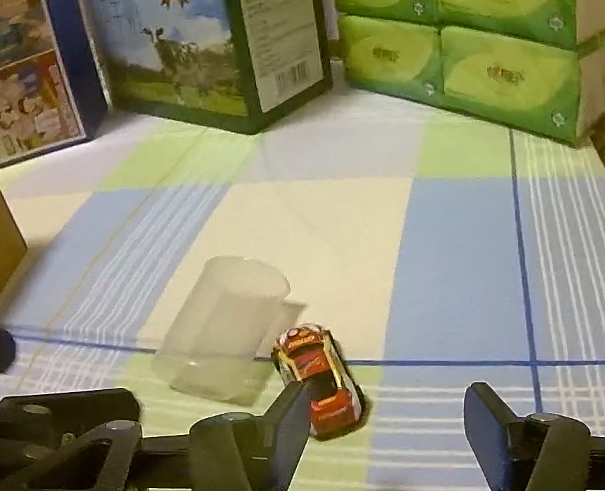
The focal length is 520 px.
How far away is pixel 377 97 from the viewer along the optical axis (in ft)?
1.707

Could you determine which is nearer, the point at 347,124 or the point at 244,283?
the point at 244,283

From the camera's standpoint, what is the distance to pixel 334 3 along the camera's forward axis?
1.742 ft

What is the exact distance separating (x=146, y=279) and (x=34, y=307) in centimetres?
9.2

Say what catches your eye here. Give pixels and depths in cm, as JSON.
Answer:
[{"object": "car", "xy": [321, 380], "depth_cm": 23.1}, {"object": "cup", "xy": [227, 327], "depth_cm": 28.5}]

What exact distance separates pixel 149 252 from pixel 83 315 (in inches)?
2.75

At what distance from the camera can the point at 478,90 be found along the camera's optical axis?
0.424 meters

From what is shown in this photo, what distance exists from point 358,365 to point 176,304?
12.7 cm

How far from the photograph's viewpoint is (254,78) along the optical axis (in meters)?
0.468

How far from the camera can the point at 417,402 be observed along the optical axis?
233 millimetres

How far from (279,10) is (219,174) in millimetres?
166

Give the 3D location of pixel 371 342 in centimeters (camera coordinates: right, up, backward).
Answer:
(3.5, -5.0, -26.8)

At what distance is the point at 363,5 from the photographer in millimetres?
473

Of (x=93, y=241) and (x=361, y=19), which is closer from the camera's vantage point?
(x=93, y=241)

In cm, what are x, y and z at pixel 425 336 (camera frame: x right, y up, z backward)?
(6.3, -4.7, -26.5)

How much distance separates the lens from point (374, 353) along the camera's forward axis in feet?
0.859

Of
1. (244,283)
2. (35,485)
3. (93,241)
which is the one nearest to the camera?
(35,485)

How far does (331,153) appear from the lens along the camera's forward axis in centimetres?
43.7
